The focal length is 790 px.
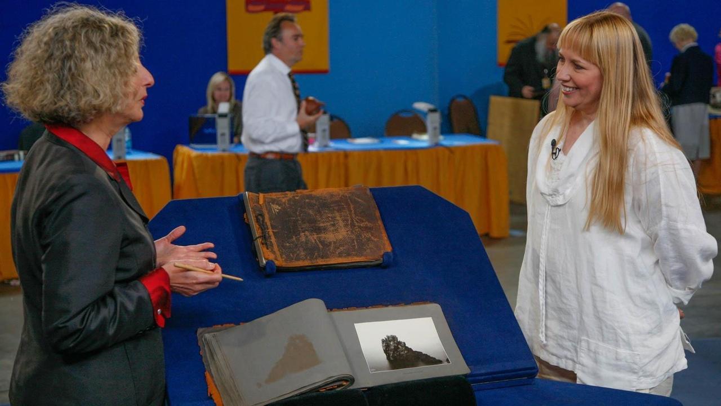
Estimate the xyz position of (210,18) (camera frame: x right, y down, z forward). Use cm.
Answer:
(-125, -154, 661)

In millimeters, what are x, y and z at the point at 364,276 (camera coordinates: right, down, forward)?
(8, 157, 1692)

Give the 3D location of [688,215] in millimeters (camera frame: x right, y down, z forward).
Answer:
(659, 24, 1594)

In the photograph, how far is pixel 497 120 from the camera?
7398 mm

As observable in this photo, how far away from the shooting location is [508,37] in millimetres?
7898

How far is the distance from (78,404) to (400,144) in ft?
14.7

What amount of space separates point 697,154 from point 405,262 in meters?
6.15

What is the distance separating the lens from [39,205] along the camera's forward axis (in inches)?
48.4

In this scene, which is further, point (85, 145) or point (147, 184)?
point (147, 184)

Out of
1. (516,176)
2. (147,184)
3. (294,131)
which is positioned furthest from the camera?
(516,176)

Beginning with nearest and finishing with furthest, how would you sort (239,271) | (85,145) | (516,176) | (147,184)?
(85,145) < (239,271) < (147,184) < (516,176)

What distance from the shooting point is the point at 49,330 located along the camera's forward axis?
122 centimetres

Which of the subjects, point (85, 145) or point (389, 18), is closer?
point (85, 145)

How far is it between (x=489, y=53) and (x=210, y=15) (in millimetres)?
2826

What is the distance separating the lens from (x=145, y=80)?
141cm

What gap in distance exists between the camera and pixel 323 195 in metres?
1.80

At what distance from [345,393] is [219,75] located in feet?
15.5

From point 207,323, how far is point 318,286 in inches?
9.5

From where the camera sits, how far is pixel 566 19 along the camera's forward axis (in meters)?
8.19

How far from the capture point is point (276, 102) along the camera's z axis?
166 inches

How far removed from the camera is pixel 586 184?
1675mm

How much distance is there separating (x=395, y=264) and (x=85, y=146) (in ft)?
2.35

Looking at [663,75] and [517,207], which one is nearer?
[517,207]
